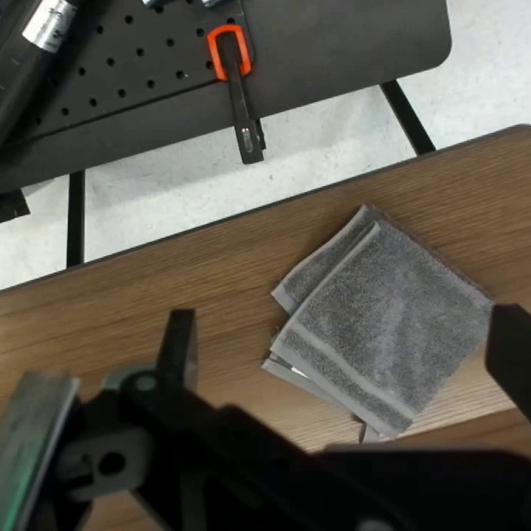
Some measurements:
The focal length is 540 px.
Let me know whether the cloth exceeds 400 mm in width. Return a boolean.
false
What's the camera's distance to the black perforated table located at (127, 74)? (in mm) Reply in plain English.
The distance between the lens and the black perforated table is 459 mm.
